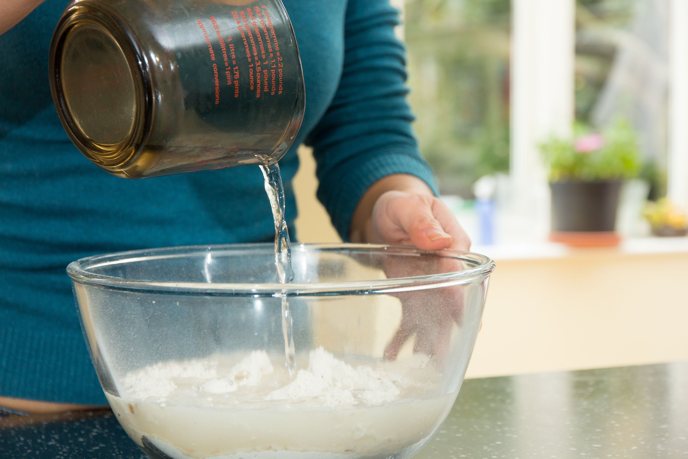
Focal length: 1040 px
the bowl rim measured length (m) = 0.2
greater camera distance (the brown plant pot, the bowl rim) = brown plant pot
